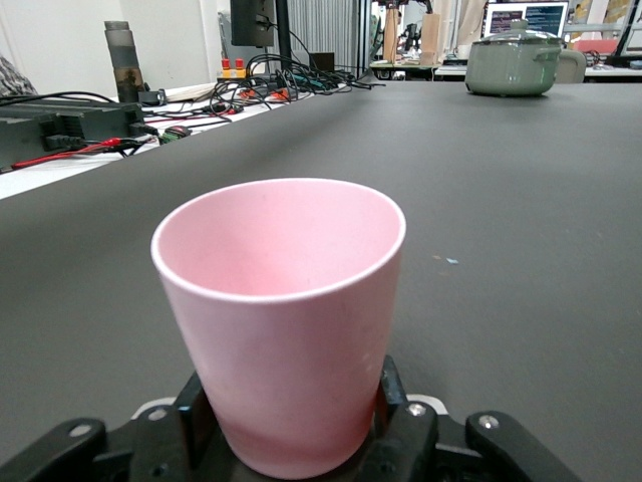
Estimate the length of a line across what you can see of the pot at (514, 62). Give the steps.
Real size ≈ 22.7 cm
Edges: (471, 52), (556, 64)
Size in pixels = sqrt((556 - 471)^2 + (64 - 52)^2) = 86 px
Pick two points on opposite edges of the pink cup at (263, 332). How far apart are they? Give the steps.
Real size ≈ 9.6 cm
Edges: (243, 462), (287, 179)
Size in pixels = sqrt((287 - 243)^2 + (462 - 179)^2) = 286 px
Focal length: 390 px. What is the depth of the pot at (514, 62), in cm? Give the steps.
Distance from the camera = focal length * real size / size in pixels = 390 * 22.7 / 86 = 102.9 cm
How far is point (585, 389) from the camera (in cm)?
16.2
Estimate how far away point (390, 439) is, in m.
0.094
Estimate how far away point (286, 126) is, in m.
0.726
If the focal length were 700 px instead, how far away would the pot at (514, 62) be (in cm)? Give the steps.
Distance from the camera = focal length * real size / size in pixels = 700 * 22.7 / 86 = 184.8 cm
